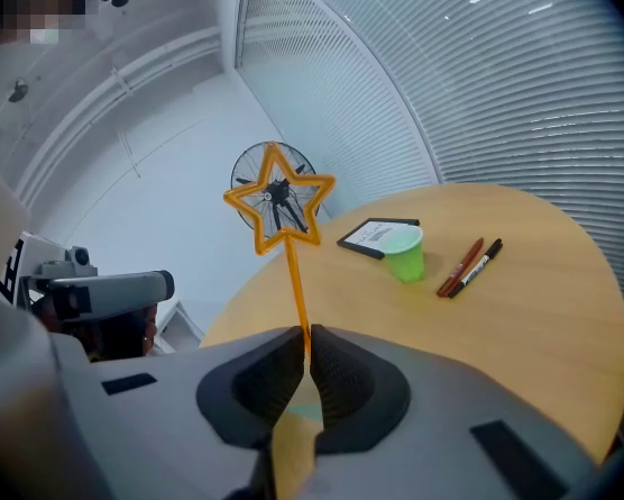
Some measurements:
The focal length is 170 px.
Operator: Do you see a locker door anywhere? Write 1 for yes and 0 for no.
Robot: 0
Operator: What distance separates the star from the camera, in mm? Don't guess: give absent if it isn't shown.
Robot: 1357 millimeters.
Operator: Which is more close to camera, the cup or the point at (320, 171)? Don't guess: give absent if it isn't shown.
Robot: The cup.
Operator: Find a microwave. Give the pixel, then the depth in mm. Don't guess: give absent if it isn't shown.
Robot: absent
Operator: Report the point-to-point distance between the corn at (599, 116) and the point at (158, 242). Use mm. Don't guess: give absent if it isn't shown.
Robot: absent
